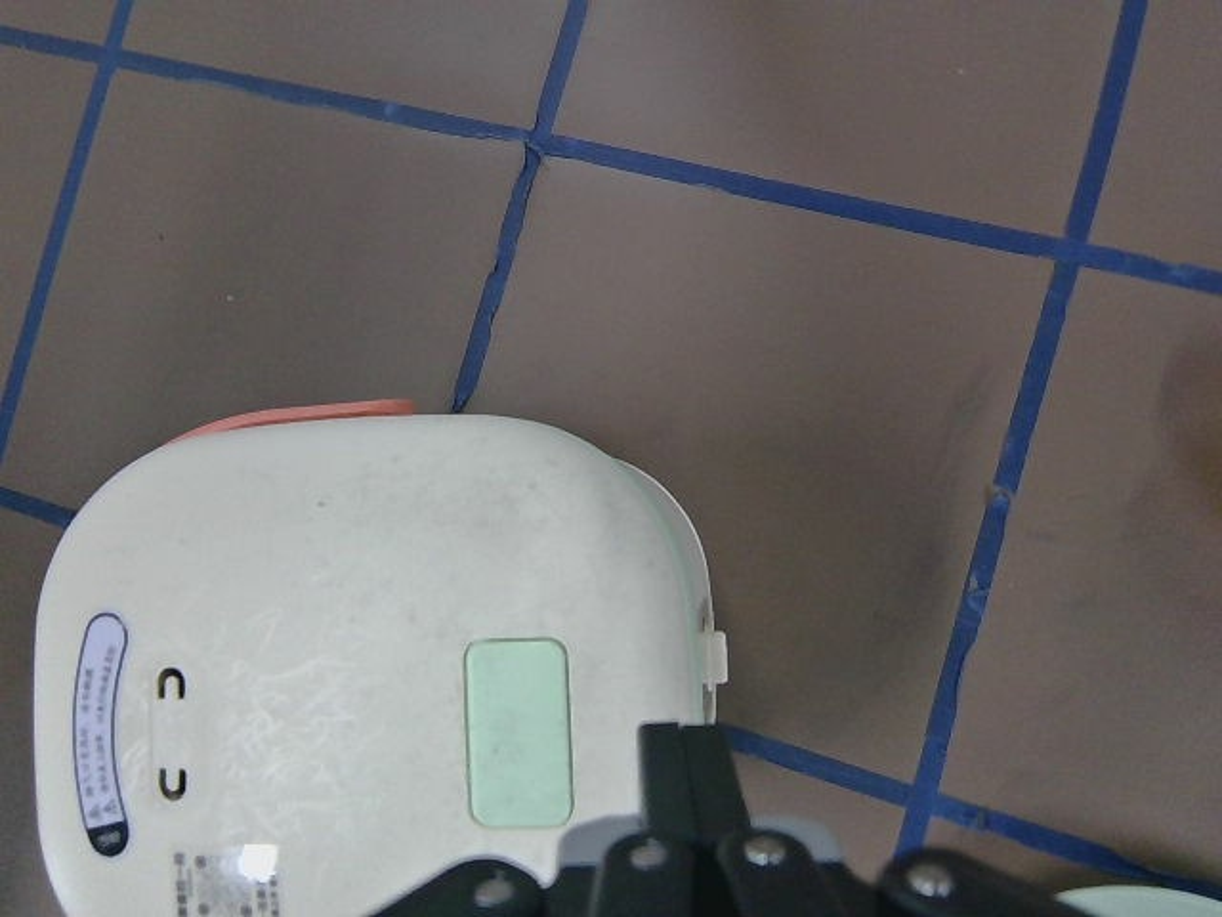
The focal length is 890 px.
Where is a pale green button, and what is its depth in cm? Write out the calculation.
Location: (520, 746)
Endpoints: (515, 641), (521, 826)
Size in the image = sqrt((521 - 515)**2 + (826 - 641)**2) = 185 px
True size ~ 4.4 cm
Depth = focal length * true size / size in the image = 890 * 4.4 / 185 = 21.2 cm
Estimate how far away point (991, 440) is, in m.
0.376
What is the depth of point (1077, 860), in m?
0.359
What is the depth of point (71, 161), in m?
0.472
